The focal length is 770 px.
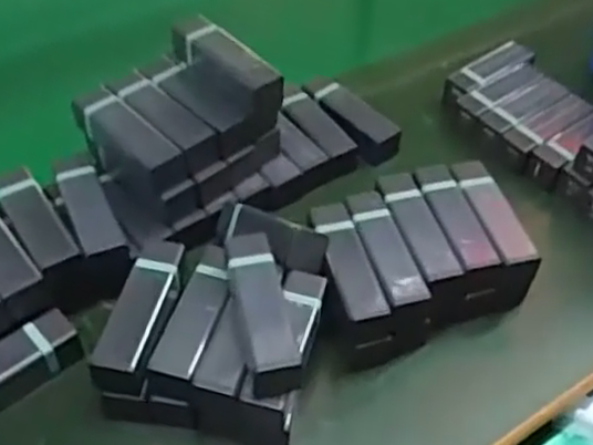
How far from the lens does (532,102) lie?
0.600 m

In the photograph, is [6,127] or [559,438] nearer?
[559,438]

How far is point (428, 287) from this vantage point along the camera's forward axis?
0.449 meters

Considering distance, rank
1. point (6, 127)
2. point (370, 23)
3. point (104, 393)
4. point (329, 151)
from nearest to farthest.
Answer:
1. point (104, 393)
2. point (329, 151)
3. point (6, 127)
4. point (370, 23)

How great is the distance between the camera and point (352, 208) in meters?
0.488

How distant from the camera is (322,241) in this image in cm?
46.4

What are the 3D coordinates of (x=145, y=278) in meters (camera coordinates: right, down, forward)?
(-0.087, 0.032, 0.448)

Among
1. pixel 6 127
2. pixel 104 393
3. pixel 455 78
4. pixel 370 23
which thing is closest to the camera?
pixel 104 393

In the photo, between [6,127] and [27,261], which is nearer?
[27,261]

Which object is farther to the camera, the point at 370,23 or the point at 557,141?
the point at 370,23

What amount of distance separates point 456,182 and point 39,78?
0.571 meters

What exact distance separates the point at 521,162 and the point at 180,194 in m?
0.256

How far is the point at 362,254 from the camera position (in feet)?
1.522

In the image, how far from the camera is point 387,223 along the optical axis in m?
0.482

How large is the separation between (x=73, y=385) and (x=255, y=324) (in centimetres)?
13.2

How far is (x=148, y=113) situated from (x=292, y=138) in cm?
10.9

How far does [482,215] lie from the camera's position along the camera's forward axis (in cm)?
48.7

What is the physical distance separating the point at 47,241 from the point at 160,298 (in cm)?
8.2

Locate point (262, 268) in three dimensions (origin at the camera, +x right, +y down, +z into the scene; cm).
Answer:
(-1.8, 2.5, 41.4)

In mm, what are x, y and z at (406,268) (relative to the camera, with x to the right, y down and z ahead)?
(66, 27, 456)

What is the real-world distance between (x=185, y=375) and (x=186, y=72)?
0.762 ft

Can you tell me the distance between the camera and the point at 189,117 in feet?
1.656

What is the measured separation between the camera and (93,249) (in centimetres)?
45.7
